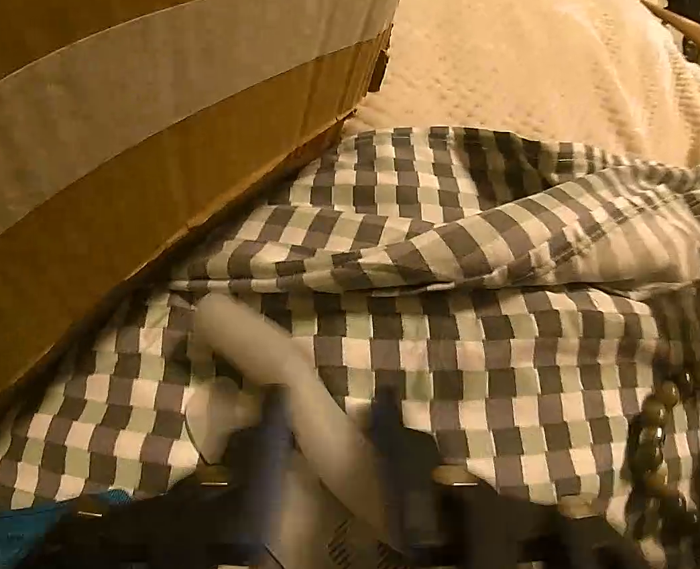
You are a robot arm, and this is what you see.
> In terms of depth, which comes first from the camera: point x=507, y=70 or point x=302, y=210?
Going with point x=302, y=210.
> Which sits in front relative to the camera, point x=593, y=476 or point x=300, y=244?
Pretty sure it's point x=593, y=476.
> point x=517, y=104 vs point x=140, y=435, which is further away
Point x=517, y=104 is the more distant one.
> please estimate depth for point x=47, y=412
11.1 cm, roughly.
